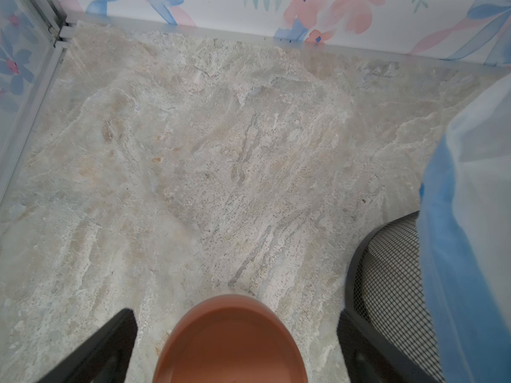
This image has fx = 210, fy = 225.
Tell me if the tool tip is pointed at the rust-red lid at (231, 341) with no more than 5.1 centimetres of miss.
Yes.
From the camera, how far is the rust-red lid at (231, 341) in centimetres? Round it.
11 centimetres.
